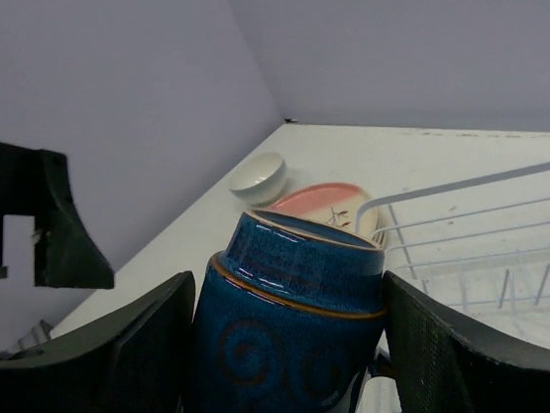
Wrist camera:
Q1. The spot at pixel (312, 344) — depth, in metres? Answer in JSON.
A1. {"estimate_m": 0.102}

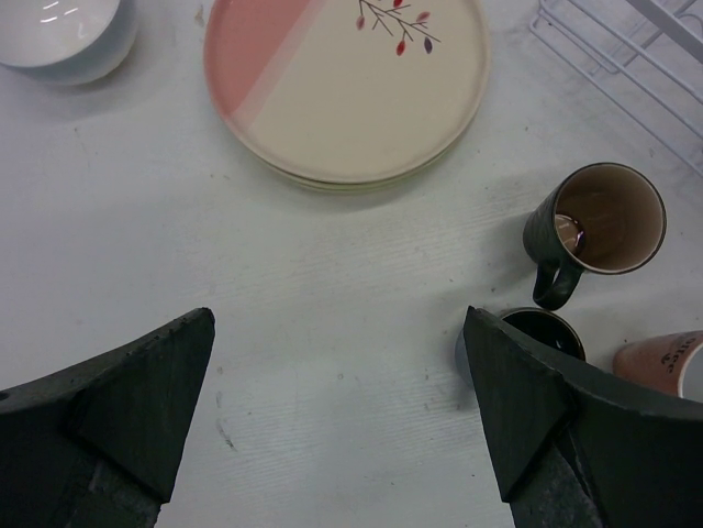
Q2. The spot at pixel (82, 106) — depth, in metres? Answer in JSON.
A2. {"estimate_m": 0.353}

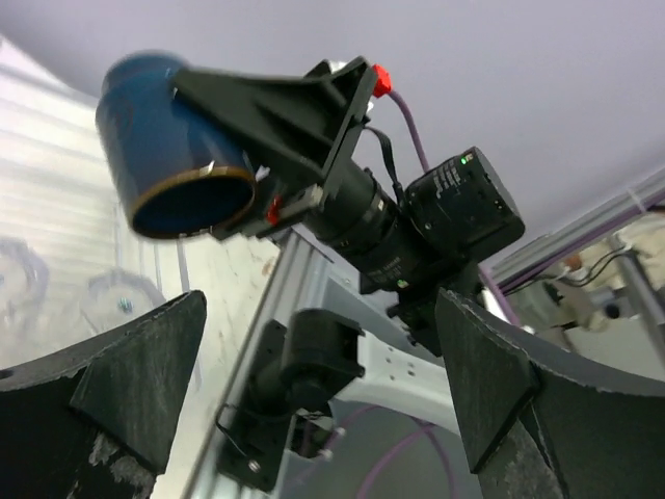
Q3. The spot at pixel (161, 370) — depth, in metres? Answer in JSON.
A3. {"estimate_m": 0.113}

